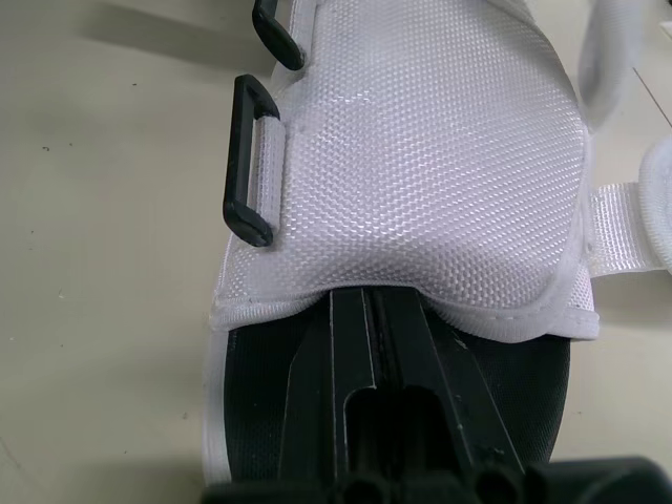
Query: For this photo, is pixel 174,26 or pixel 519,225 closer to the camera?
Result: Pixel 519,225
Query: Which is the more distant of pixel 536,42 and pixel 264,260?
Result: Pixel 536,42
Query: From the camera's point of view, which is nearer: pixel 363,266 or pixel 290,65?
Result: Pixel 363,266
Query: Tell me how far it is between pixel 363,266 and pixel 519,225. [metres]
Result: ~0.040m
